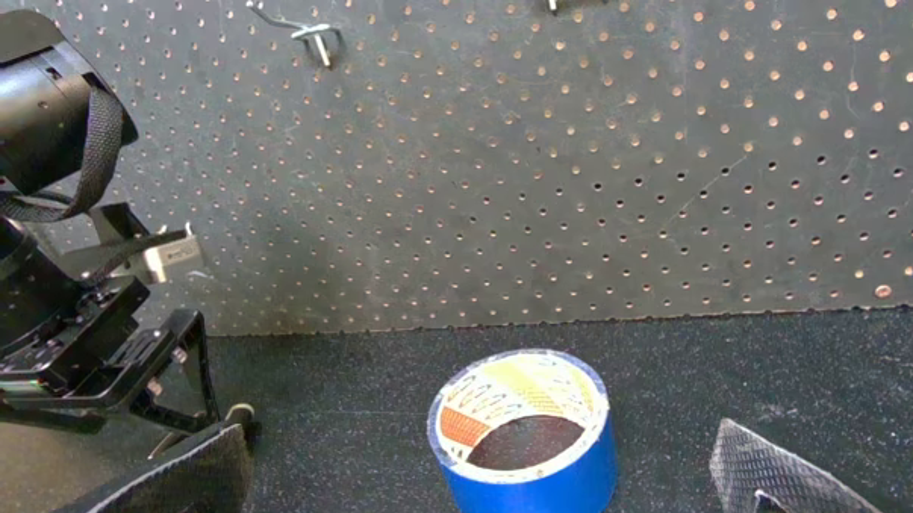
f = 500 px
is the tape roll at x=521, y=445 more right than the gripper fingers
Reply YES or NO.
YES

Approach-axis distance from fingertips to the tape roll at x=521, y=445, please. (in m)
About 0.135 m.

